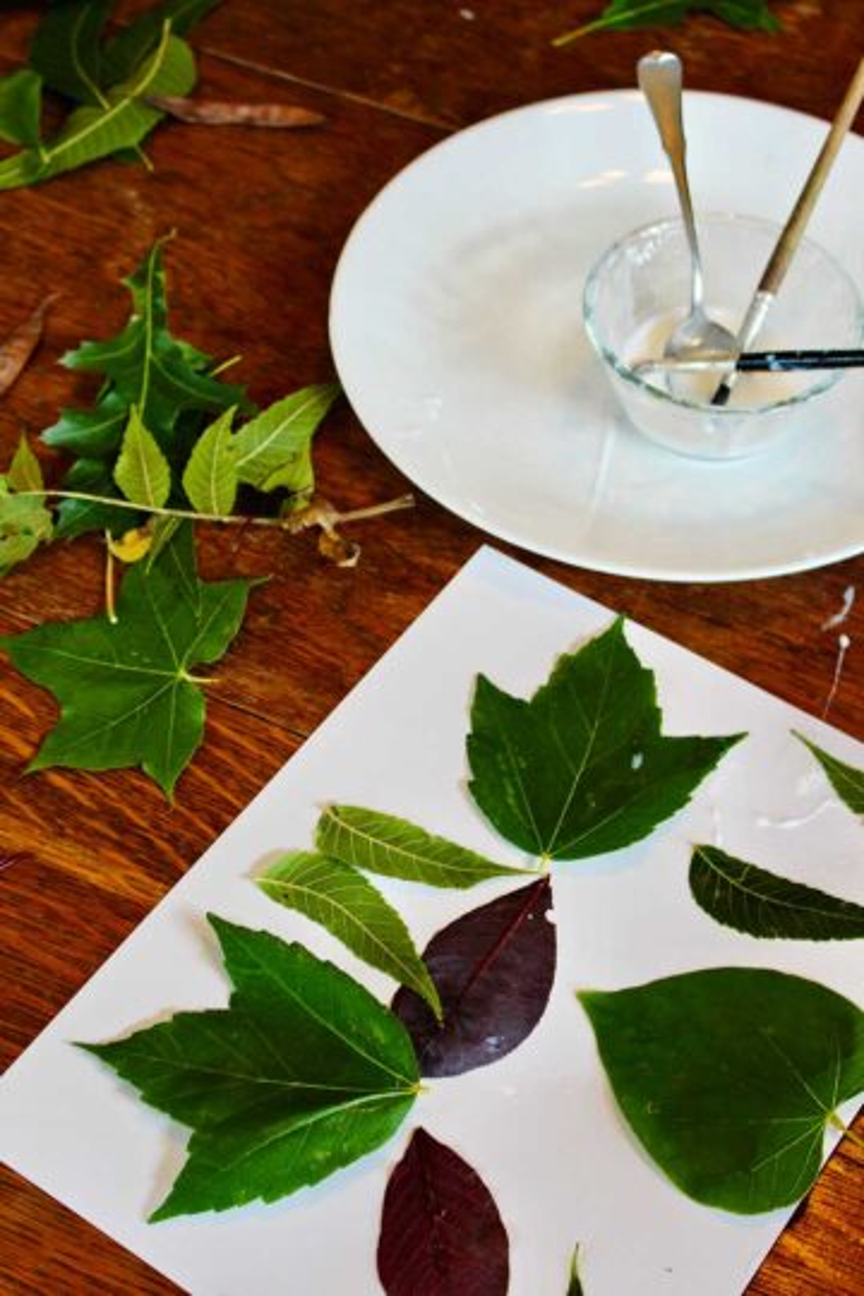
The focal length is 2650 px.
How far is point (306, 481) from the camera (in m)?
1.00
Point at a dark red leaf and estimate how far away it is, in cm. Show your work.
Location: (483, 982)
Endpoints: (426, 1074), (548, 877)
Size in pixels = √((548 − 426)² + (1074 − 877)²) = 232 px
Actual size ≈ 7.7 cm
Depth = focal length × actual size ÷ size in pixels = 2650 × 7.7 ÷ 232 = 88.0 cm
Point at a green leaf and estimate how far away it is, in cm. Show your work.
Location: (272, 1076)
Endpoints: (152, 1215), (390, 1014)
Size in pixels = √((390 − 152)² + (1215 − 1014)²) = 312 px
Actual size ≈ 10.0 cm
Depth = focal length × actual size ÷ size in pixels = 2650 × 10.0 ÷ 312 = 84.9 cm
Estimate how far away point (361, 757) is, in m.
0.94
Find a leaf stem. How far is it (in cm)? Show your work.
Location: (222, 519)
Endpoints: (20, 495), (409, 505)
Size in pixels = √((409 − 20)² + (505 − 495)²) = 389 px
Actual size ≈ 14.7 cm
Depth = focal length × actual size ÷ size in pixels = 2650 × 14.7 ÷ 389 = 100.1 cm
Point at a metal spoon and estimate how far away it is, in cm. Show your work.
Location: (675, 147)
Endpoints: (658, 51), (704, 356)
Size in pixels = √((704 − 658)² + (356 − 51)²) = 308 px
Actual size ≈ 12.1 cm
Depth = focal length × actual size ÷ size in pixels = 2650 × 12.1 ÷ 308 = 104.1 cm
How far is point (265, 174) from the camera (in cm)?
112.6
